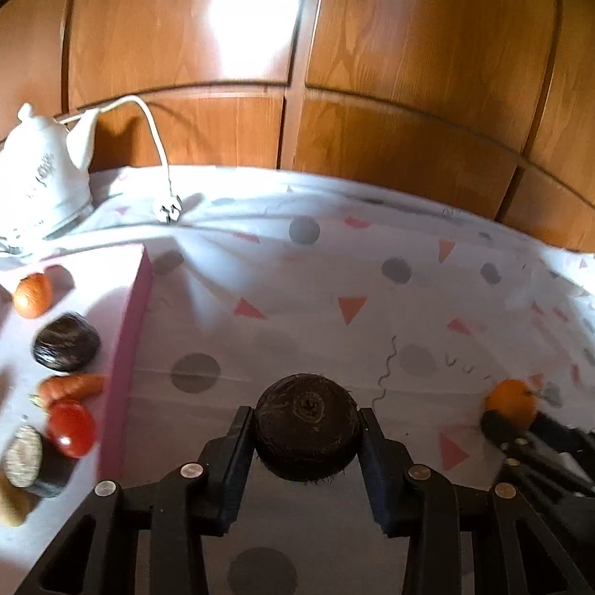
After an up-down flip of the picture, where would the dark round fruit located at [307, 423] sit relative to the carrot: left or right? right
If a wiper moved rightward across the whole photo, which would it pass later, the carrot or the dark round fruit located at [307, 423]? the dark round fruit
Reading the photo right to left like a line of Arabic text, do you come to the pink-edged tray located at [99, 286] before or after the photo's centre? after
